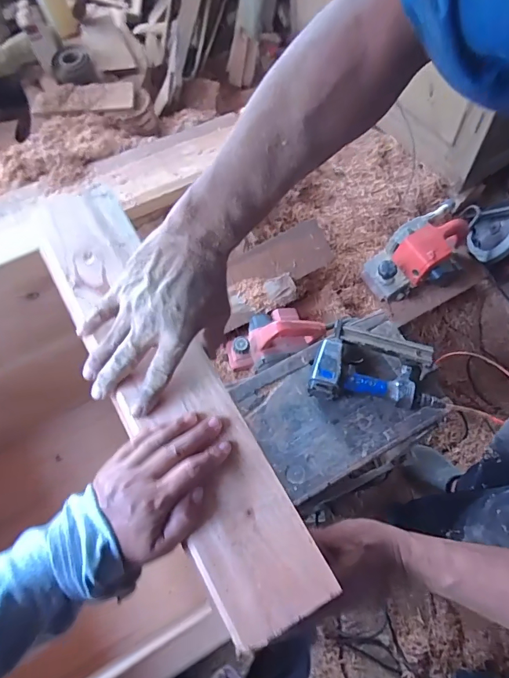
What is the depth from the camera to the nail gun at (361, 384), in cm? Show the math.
Edges: (308, 381), (445, 402)
Real size across the view ≈ 26.7 cm
Apparent size = √((445 − 308)² + (402 − 381)²) = 139 px
Focal length ≈ 420 px
Depth = focal length × real size ÷ apparent size = 420 × 26.7 ÷ 139 = 80.7 cm
